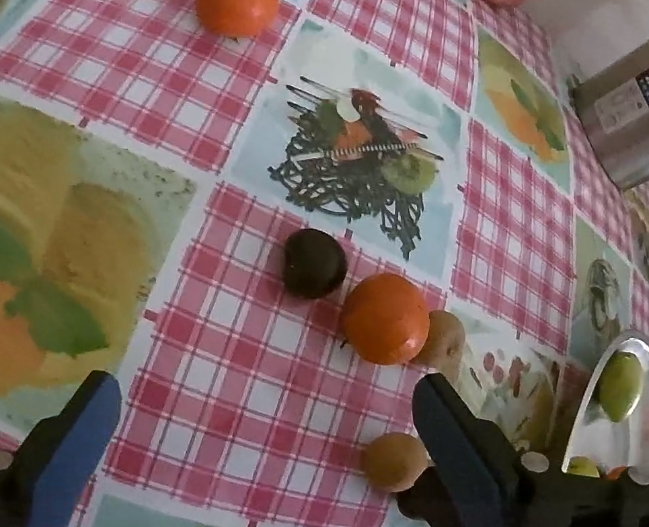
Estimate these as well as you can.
Q1. farther from camera: pixel (x=504, y=356) than pixel (x=148, y=501)? True or false?
A1. True

Q2. depth of pixel (x=239, y=379)
A2. 14.3 centimeters

Q3. Estimate how far from the lens pixel (x=35, y=390) is.
A3. 10.9 centimeters

Q4. Measure the straight-line distance from pixel (x=239, y=379) to pixel (x=132, y=273).
A4. 5.4 centimeters

Q5. what depth is pixel (x=238, y=57) at
A5. 17.5 centimeters

Q6. Give the depth of pixel (x=132, y=273) relative to the camera.
A6. 13.4 centimeters

